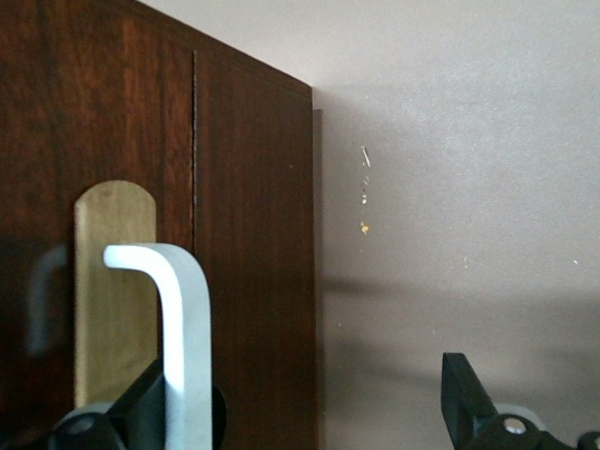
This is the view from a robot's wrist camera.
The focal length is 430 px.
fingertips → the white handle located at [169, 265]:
0.069 metres
